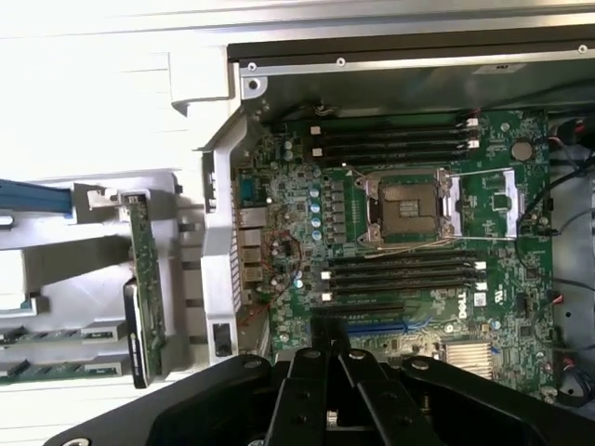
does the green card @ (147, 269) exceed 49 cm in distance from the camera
No.
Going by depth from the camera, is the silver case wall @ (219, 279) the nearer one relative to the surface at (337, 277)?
Yes.
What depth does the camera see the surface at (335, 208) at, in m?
0.353
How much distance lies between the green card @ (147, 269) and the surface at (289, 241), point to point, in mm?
132
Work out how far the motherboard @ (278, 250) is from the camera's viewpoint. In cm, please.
35.6
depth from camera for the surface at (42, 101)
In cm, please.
37.3
